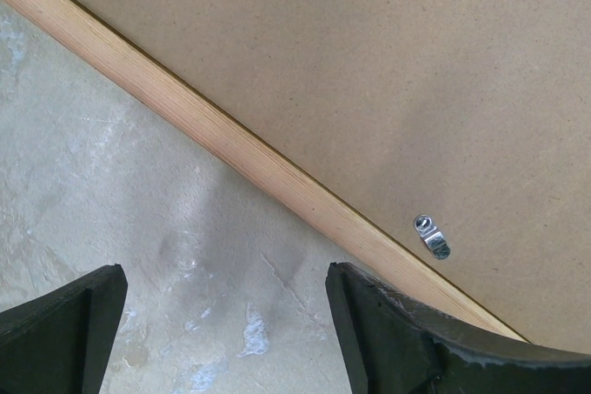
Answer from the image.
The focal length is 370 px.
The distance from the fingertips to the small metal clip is 8.9cm.
